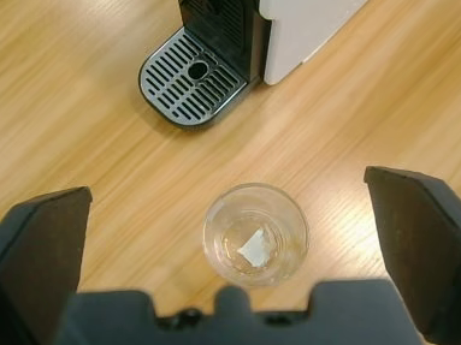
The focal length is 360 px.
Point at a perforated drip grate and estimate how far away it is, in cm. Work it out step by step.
Location: (188, 84)
Edge pixels: (157, 51), (218, 112)
Apparent size = √((218 - 157)² + (112 - 51)²) = 86 px
Actual size ≈ 8.2 cm
Distance = focal length · actual size / apparent size = 360 · 8.2 / 86 = 34.3 cm
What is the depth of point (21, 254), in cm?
8.2
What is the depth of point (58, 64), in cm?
35.5
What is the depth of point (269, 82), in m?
0.331
